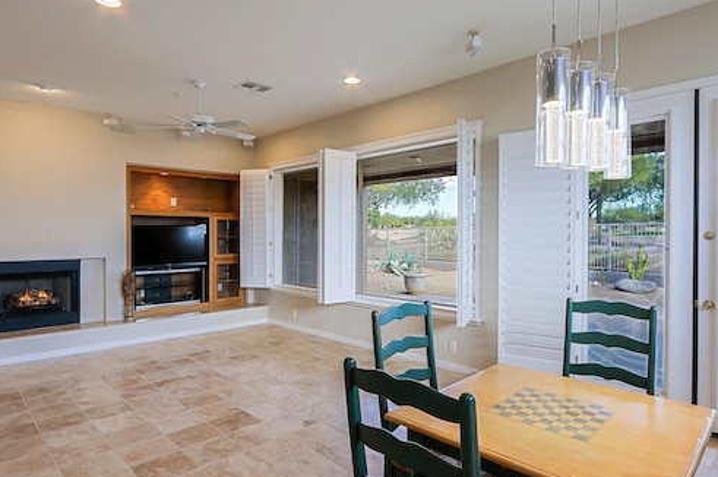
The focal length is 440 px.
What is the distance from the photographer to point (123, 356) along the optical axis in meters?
5.36

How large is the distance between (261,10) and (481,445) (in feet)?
9.93

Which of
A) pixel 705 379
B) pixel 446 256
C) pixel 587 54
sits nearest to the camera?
pixel 705 379

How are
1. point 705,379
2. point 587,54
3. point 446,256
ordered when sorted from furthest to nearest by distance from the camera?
point 446,256, point 587,54, point 705,379

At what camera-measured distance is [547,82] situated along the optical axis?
65.3 inches

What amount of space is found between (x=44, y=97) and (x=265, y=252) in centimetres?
331

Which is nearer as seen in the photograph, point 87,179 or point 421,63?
point 421,63

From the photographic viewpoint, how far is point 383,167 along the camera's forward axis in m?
5.62

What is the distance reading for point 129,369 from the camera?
15.9 feet

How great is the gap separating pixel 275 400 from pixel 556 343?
2.45m

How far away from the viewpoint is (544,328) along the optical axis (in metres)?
3.76

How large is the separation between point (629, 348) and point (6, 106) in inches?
262

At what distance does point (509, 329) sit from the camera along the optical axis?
396cm

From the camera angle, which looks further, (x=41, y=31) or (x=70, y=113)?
(x=70, y=113)

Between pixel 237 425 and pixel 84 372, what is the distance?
233 cm

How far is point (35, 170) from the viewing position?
5528mm

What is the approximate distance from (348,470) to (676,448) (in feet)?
6.21

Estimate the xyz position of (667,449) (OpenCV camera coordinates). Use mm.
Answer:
(982, 670, 1411)

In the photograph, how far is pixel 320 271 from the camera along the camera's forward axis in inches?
214

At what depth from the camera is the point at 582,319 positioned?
367 cm

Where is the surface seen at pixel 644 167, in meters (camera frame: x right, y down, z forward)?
(2.21, -0.55, 3.38)

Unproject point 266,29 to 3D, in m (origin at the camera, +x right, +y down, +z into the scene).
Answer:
(-0.71, -1.62, 3.41)
